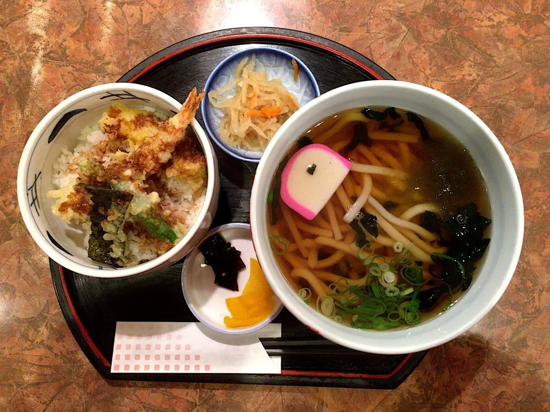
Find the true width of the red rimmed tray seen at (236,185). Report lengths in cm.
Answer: 36.3 centimetres.
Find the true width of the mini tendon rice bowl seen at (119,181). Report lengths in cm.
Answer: 15.7 centimetres.
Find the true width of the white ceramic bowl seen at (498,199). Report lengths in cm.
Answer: 18.4 centimetres.
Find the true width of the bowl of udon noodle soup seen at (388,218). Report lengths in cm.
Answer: 20.4 centimetres.
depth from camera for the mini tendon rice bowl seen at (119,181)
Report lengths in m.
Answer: 0.361 metres.
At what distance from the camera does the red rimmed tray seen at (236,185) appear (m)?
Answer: 0.429 metres.
